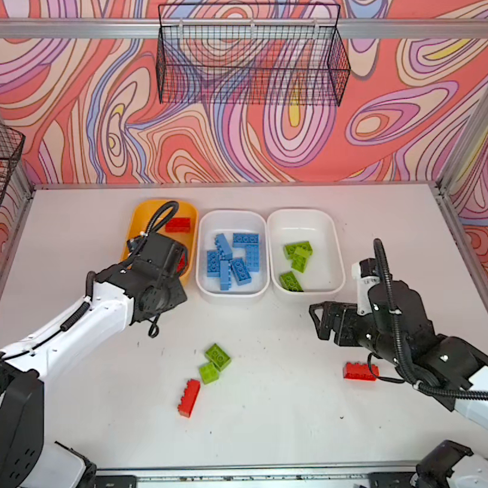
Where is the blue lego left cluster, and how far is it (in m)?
(213, 259), 1.050 m
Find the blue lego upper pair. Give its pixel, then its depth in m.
(223, 246), 1.078 m
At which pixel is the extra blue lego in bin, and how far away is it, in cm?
(253, 252), 107.8 cm
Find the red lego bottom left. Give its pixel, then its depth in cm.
(189, 396), 83.8 cm
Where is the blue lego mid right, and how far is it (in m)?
(238, 240), 1.088 m
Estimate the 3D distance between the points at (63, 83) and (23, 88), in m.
0.096
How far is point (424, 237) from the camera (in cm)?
114.1
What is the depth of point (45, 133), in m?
1.147
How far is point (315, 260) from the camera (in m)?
1.070
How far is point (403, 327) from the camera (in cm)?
59.8
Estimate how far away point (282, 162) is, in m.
1.246
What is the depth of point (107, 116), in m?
1.122
